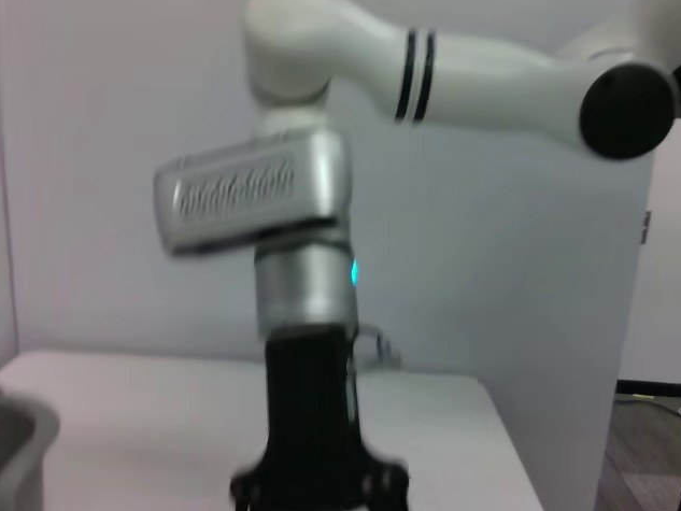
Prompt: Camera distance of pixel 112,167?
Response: It's 0.79 meters away.

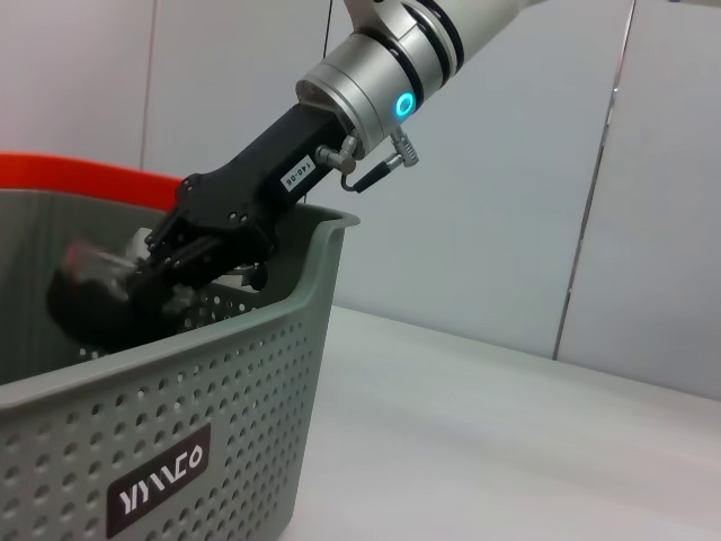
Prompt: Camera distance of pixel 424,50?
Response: It's 0.42 meters away.

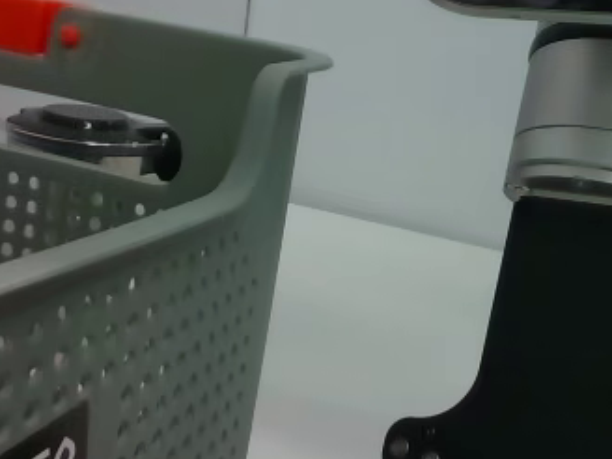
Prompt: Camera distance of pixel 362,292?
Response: It's 0.76 meters away.

